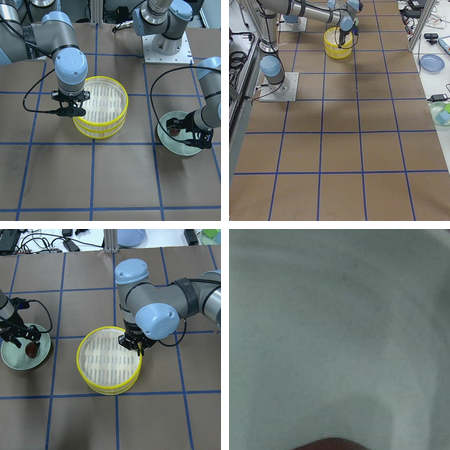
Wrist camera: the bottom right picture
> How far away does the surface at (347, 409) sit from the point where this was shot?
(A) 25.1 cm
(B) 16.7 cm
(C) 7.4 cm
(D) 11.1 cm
(B)
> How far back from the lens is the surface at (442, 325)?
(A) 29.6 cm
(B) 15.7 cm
(B)
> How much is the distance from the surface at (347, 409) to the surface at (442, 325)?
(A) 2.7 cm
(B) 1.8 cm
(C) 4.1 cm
(C)
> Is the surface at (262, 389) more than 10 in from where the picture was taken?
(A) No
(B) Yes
(A)
